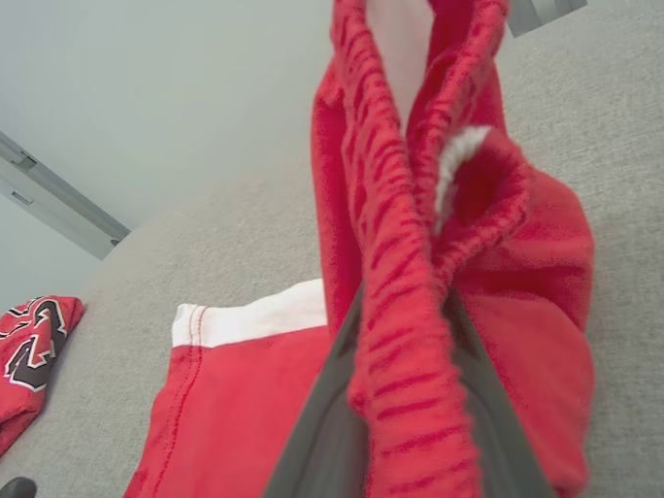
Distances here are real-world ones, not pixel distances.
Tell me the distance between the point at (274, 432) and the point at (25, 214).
40.1 in
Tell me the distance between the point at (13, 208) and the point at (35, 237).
2.7 in
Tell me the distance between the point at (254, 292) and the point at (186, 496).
4.6 in
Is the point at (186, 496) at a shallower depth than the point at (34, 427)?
Yes
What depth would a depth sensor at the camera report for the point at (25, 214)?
40.2 in
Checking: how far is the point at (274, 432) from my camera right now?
7.8 in
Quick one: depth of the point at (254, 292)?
11.6 in
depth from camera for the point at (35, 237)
40.2 in
